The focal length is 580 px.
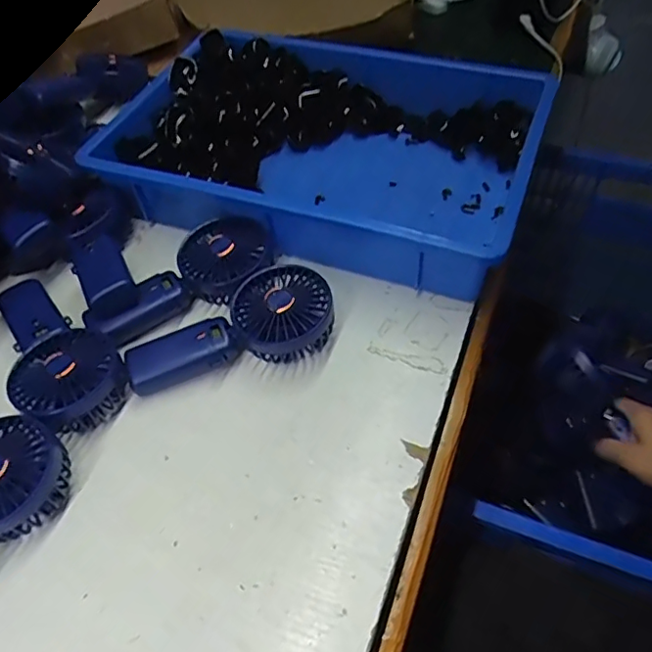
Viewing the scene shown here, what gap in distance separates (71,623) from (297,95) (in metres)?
0.57

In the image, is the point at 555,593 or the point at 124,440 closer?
the point at 124,440

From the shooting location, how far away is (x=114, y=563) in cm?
41.3

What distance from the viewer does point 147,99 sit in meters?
0.65

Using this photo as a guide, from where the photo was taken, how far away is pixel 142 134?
62.1cm

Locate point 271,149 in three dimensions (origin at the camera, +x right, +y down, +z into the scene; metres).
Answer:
(-0.065, -0.211, 0.690)

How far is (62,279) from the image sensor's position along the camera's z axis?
59.9cm

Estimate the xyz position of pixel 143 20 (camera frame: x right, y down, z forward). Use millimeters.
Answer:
(-260, -436, 824)

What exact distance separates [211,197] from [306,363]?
0.18 metres

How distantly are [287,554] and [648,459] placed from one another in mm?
381

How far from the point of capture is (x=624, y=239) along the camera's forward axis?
970 millimetres

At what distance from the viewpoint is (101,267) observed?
52.8cm

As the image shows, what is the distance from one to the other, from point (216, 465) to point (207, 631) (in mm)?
118

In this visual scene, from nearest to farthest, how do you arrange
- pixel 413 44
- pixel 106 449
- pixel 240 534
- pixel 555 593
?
pixel 240 534
pixel 106 449
pixel 555 593
pixel 413 44

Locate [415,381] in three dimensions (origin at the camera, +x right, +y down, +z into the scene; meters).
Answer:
(0.076, 0.047, 0.491)

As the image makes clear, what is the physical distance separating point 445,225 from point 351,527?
320mm

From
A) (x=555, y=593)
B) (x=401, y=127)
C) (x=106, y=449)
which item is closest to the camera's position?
(x=106, y=449)

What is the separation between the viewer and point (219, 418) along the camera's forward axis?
47.6 cm

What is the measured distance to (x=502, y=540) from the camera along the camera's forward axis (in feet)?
2.06

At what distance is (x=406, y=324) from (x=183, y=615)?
0.966 ft

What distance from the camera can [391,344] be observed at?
51.5 centimetres

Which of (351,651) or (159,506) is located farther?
(159,506)

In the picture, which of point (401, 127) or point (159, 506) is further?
point (401, 127)
